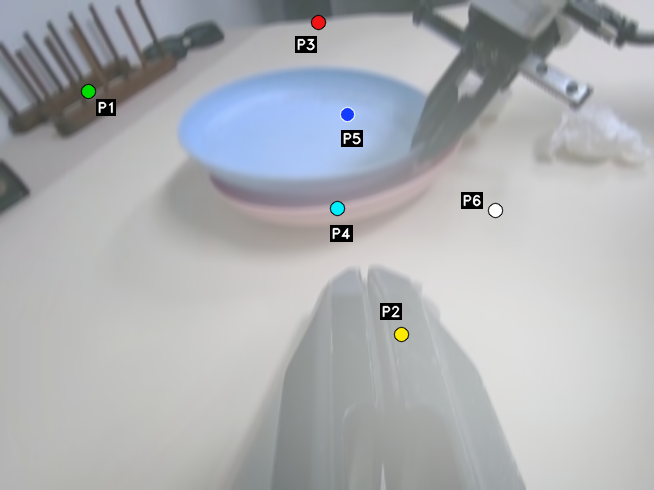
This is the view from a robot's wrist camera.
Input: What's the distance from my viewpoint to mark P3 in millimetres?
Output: 682
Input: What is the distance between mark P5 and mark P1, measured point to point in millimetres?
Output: 475
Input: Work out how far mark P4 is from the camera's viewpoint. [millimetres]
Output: 232
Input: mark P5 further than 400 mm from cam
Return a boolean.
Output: false
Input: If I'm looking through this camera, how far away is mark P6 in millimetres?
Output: 256
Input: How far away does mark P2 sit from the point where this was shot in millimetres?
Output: 67
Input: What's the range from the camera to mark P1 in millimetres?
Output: 605
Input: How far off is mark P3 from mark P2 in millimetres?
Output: 732
